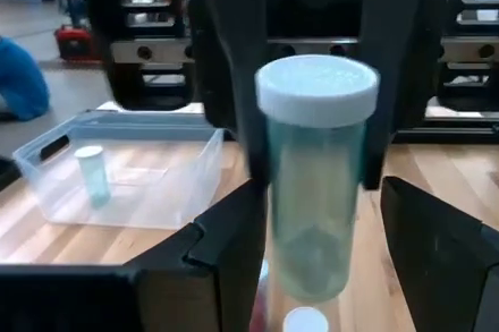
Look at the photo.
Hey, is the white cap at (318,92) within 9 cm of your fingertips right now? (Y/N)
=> Y
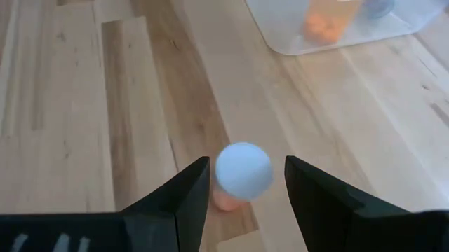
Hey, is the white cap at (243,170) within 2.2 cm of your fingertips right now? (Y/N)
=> Y
